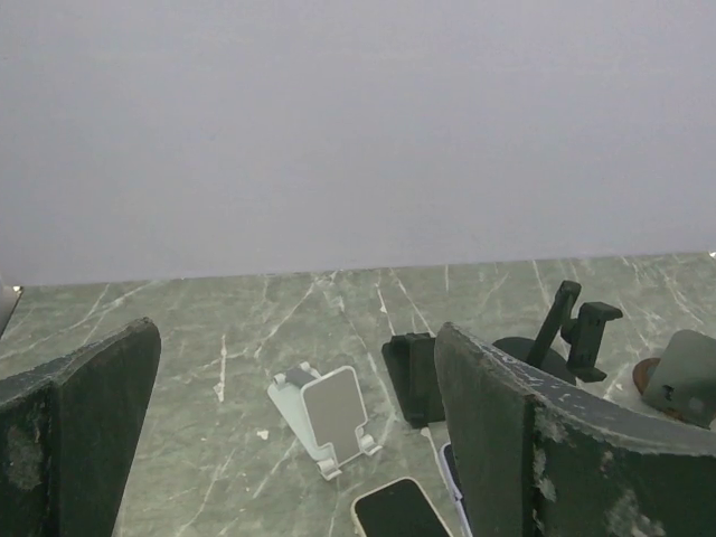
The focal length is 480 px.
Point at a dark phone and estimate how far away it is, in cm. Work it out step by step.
Pixel: (394, 514)
Opposite edges: (352, 507), (433, 507)
Apparent span = 433 − 352 = 81 px
Real span ≈ 7.7 cm
Distance from the camera = focal length × real span / apparent span = 480 × 7.7 / 81 = 45.6 cm
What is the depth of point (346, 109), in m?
0.60
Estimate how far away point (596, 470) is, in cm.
6.3
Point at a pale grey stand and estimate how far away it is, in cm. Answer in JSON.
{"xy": [318, 399], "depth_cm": 47.4}
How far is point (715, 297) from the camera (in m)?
0.73
